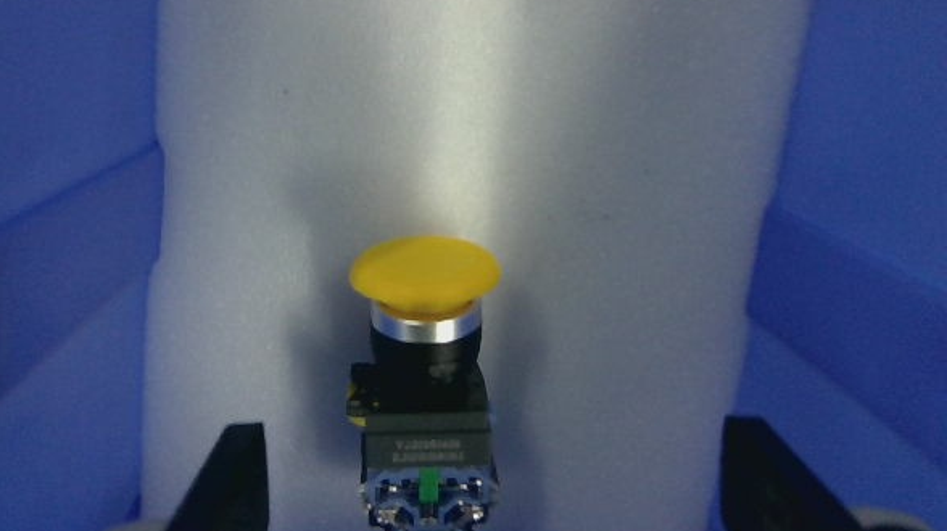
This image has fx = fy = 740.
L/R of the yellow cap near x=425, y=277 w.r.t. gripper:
Left.
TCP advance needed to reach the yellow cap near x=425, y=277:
3.1 centimetres.
